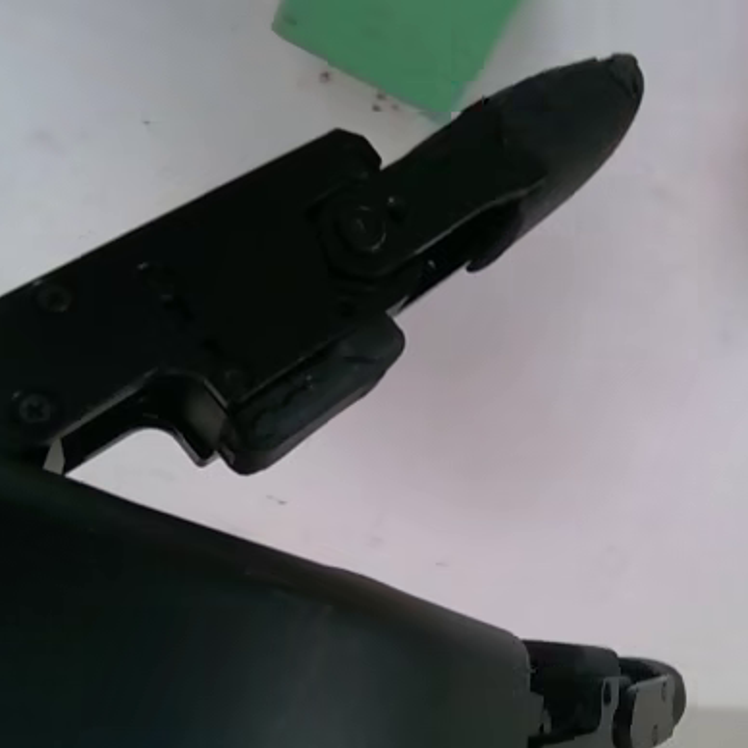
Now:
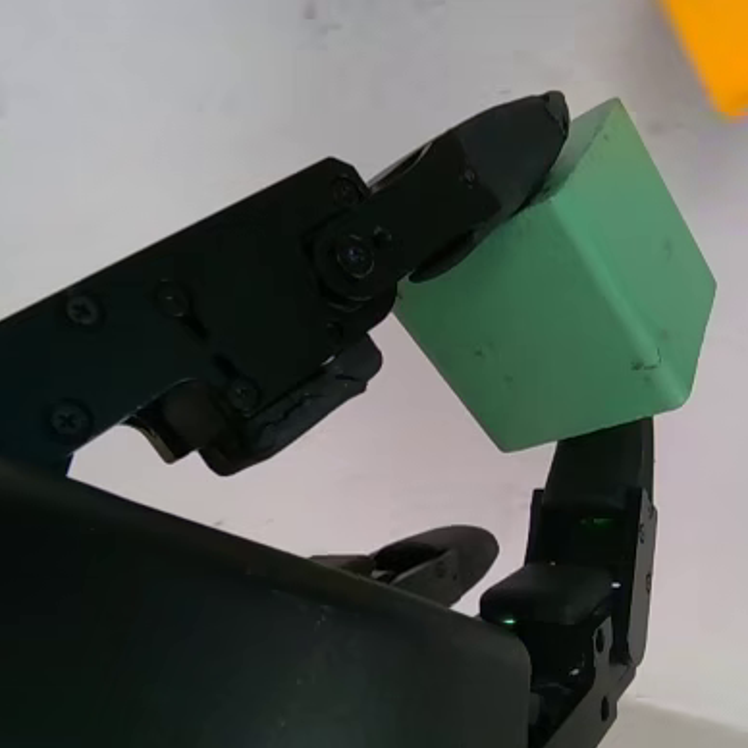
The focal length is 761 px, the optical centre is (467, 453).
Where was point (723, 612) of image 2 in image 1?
out of view
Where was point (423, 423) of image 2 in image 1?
[502, 508]
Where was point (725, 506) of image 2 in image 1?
out of view
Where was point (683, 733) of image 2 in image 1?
out of view
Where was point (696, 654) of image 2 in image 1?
out of view
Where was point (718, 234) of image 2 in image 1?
out of view
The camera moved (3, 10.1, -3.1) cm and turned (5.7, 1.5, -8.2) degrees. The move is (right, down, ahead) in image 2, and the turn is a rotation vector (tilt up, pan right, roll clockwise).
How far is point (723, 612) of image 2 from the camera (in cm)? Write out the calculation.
In image 1: out of view, so can't triangulate
Depth by eye ~ 62.7 cm
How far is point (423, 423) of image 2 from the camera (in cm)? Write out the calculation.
In image 1: (502, 508)
Lens distortion: small
With the camera's turn undone = (502, 508) rotated by (-5.7, -1.5, 8.2) degrees = (469, 588)
Shift in y = 588 - 423 = 165 px
Pixels from centre = 588 - 453 = 135 px
Depth = (focal length * move down - pixels from centre * move ahead) / shift = (761 * 10.1 - 135 * (-3.1)) / 165 = (7686.1 - (-418.5)) / 165 = 8104.6 / 165 = 49.1 cm
